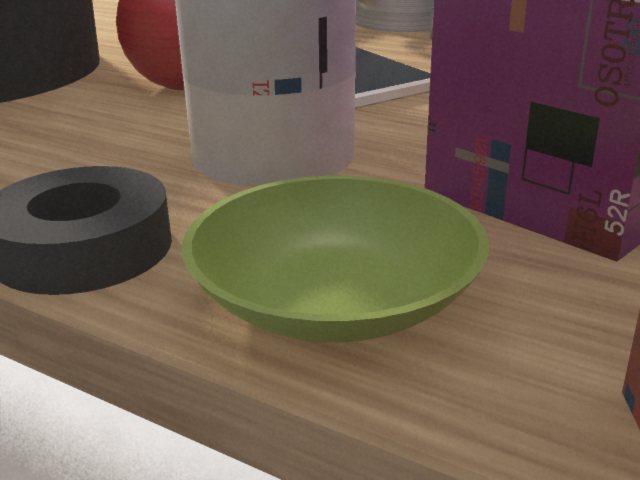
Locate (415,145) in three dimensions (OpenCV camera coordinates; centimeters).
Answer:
(4.5, -4.5, 36.4)

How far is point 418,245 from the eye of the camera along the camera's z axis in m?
0.257

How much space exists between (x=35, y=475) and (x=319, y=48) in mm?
1310

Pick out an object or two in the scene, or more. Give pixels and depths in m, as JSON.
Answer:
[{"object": "bowl", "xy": [335, 256], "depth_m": 0.262}]

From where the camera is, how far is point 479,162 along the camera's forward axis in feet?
0.952

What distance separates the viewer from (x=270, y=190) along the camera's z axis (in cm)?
26.9

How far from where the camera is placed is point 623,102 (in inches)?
9.50

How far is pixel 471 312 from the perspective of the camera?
0.237m

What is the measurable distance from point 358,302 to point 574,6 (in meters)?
0.116

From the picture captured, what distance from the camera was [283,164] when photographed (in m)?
0.320

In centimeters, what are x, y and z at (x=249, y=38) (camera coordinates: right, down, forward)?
(-2.7, -7.8, 29.5)

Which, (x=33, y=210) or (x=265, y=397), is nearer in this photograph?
(x=265, y=397)

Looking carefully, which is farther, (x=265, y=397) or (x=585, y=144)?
(x=585, y=144)

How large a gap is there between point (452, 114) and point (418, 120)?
0.105 m

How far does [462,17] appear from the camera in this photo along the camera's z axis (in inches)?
10.76

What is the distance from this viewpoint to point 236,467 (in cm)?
140.4

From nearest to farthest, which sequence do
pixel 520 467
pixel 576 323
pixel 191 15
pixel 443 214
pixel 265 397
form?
pixel 520 467 < pixel 265 397 < pixel 576 323 < pixel 443 214 < pixel 191 15

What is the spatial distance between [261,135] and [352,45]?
5.5 centimetres
